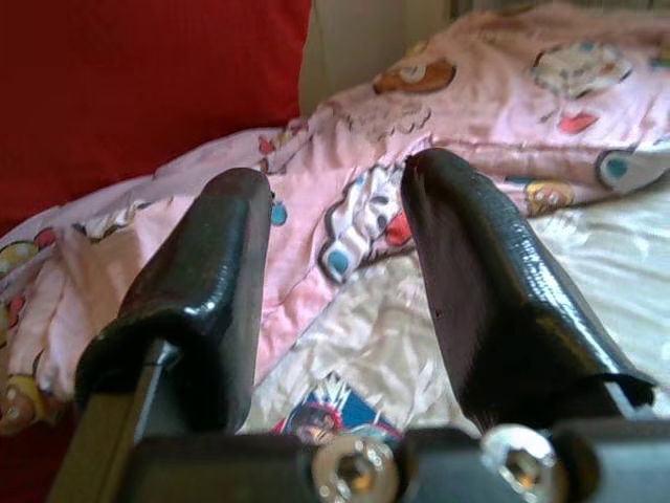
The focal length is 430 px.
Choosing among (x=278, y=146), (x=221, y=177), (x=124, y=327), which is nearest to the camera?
(x=124, y=327)

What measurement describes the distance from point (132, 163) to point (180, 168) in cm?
10.0

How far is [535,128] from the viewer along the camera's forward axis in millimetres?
738

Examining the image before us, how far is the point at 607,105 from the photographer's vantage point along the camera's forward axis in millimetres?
769

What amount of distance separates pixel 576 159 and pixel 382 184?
295mm

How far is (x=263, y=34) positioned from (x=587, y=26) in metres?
0.806

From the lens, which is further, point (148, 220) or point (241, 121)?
point (241, 121)

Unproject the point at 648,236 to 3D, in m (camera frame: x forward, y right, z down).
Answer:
(0.562, 0.428, -0.019)

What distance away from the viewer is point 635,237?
563 millimetres

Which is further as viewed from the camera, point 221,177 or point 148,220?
point 148,220

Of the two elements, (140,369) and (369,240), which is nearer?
(140,369)

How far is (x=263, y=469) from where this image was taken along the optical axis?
0.054 meters

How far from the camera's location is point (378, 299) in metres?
0.541

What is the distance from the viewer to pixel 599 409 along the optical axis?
0.068 m

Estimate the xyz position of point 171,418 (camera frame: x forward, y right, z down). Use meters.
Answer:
(0.073, -0.028, 0.029)

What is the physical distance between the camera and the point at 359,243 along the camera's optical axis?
1.836ft

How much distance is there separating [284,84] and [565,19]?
2.502ft

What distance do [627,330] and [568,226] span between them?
0.176 meters

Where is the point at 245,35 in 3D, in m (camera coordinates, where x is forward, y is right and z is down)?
(0.699, -0.145, -0.360)

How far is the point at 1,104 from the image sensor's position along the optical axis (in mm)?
522

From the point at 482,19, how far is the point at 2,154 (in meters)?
1.143

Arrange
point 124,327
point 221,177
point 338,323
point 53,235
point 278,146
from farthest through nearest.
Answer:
point 278,146, point 53,235, point 338,323, point 221,177, point 124,327

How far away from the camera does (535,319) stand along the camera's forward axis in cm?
7.5
